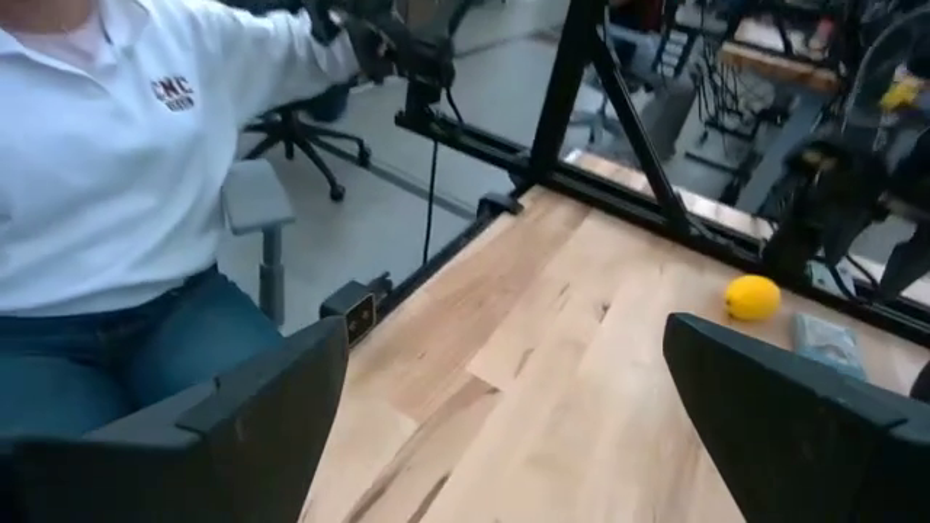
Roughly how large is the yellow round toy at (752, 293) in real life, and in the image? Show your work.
Physical size ≈ 5.3 cm
Opposite edges: (752, 275), (752, 320)
Size in the image = 320 - 275 = 45 px
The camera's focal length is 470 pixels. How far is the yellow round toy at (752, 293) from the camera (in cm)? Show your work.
Distance = focal length × physical size / size in the image = 470 × 5.3 / 45 = 55.4 cm
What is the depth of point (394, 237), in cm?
188.4
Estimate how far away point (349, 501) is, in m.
0.33
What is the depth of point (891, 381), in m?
0.52
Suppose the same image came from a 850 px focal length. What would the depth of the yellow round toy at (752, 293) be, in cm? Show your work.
Distance = focal length × physical size / size in the image = 850 × 5.3 / 45 = 100.1 cm
